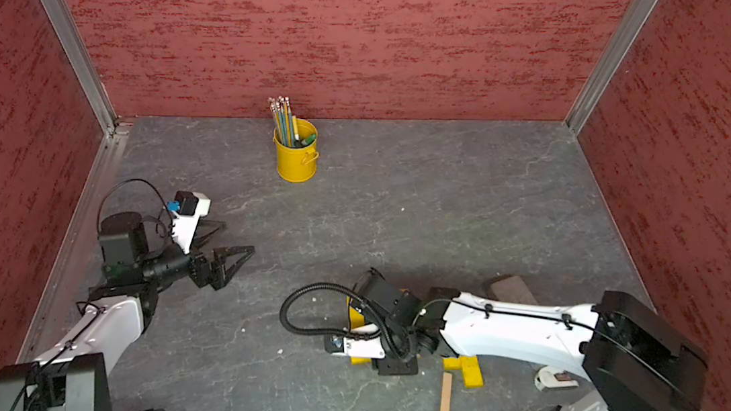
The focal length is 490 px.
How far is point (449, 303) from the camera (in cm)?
62.0
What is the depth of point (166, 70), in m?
1.157
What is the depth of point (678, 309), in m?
0.918
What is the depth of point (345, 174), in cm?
113.1
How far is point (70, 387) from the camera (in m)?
0.440
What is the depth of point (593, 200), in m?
1.093
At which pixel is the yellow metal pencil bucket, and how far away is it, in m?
(299, 164), 1.068 m
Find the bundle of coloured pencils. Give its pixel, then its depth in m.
(286, 124), 1.043 m
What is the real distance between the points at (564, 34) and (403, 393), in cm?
82.3
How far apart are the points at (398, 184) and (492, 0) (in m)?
0.438
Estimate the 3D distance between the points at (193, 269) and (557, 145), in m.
0.928
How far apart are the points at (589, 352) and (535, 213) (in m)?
0.650
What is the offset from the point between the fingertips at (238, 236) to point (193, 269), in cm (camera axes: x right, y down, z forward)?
-5.8, 4.1, -7.7
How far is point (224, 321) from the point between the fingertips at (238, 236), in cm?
18.1
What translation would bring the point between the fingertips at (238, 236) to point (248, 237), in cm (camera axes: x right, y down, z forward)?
-0.9, 2.7, 18.2
